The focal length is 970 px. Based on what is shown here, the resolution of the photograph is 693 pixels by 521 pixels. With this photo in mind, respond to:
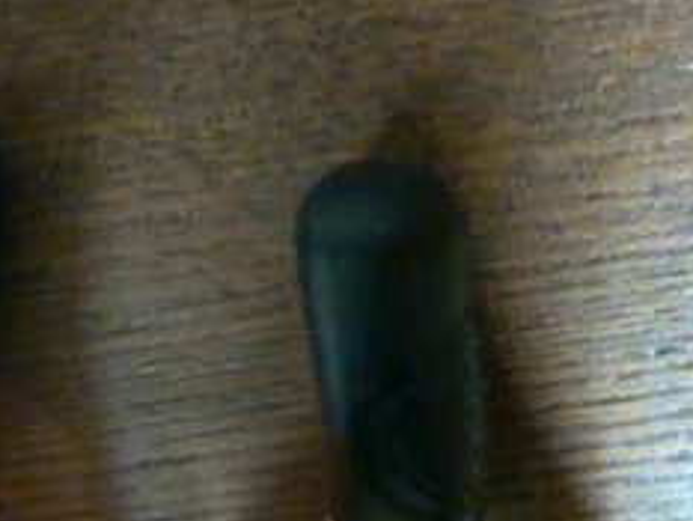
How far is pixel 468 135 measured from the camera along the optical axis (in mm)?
81

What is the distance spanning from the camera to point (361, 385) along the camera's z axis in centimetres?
7.7

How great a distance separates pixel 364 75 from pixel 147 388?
36mm

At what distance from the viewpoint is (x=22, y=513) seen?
100 millimetres

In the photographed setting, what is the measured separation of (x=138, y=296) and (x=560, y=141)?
0.040 metres

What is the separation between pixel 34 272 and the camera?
0.297 feet

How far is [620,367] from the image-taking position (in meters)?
0.086

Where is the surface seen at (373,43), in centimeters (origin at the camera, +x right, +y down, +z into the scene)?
(0.2, -1.8, 8.0)

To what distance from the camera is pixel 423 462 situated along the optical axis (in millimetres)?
78

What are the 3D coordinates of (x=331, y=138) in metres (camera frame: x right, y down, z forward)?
(-0.001, -0.010, 0.083)

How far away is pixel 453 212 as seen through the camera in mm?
80

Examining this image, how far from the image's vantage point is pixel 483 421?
3.31 inches

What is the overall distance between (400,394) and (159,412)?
0.028m

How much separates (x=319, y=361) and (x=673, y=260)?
3.2cm

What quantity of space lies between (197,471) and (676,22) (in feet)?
0.197

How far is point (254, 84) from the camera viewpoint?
0.082 meters

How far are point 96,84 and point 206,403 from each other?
0.031 metres

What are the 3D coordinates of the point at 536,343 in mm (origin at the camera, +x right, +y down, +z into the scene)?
(17, 8, 86)
